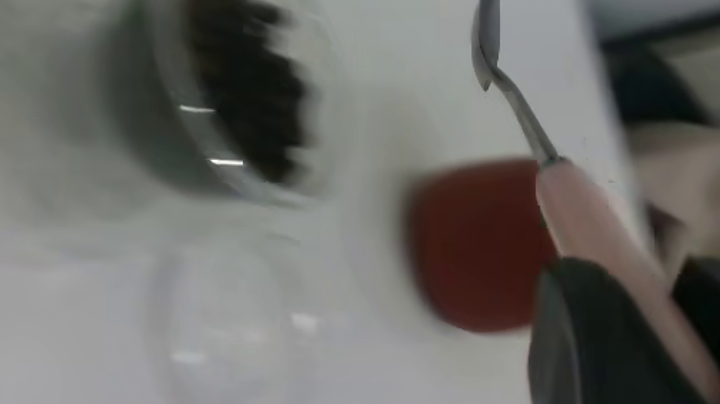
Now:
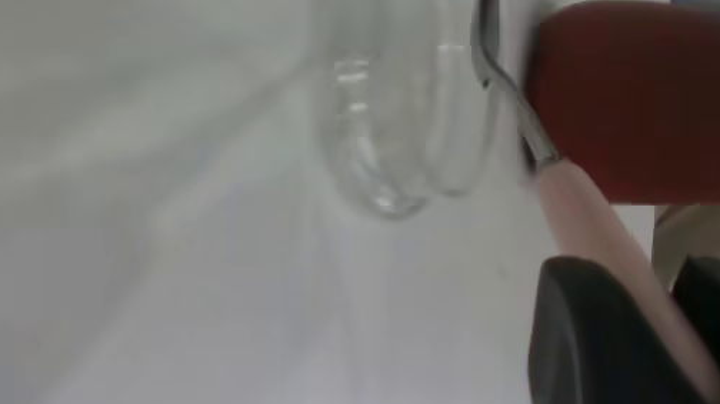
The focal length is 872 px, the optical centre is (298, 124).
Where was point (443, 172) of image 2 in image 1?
[329, 375]
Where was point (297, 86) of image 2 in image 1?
[153, 398]
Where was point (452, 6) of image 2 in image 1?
[298, 247]
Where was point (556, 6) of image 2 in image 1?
[426, 170]
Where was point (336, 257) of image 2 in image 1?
out of view
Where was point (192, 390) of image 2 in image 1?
out of view
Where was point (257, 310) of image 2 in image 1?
out of view
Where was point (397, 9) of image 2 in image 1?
[238, 285]
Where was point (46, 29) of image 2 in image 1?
out of view
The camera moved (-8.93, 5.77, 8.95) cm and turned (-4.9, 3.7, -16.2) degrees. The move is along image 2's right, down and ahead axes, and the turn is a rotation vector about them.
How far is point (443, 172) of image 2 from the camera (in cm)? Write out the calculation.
Match in image 1: (329, 375)
Lens distortion: small
With the camera's turn undone = (329, 375) rotated by (4.9, -3.7, 16.2) degrees = (214, 288)
Disparity in x = 214 - 443 = -229 px
Pixels from centre = 214 - 298 = -84 px
Depth = (focal length * move right - pixels from centre * move ahead) / disparity = (872 * (-8.93) - (-84) * 8.95) / (-229) = (-7786.96 - (-751.8)) / (-229) = -7035.16 / (-229) = 30.7 cm
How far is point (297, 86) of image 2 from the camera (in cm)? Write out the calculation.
Match in image 1: (153, 398)
Lens distortion: small
With the camera's turn undone = (153, 398) rotated by (4.9, -3.7, 16.2) degrees = (38, 264)
Disparity in x = 38 - 297 = -259 px
Pixels from centre = 38 - 298 = -260 px
Depth = (focal length * move right - pixels from centre * move ahead) / disparity = (872 * (-8.93) - (-260) * 8.95) / (-259) = (-7786.96 - (-2327)) / (-259) = -5459.96 / (-259) = 21.1 cm
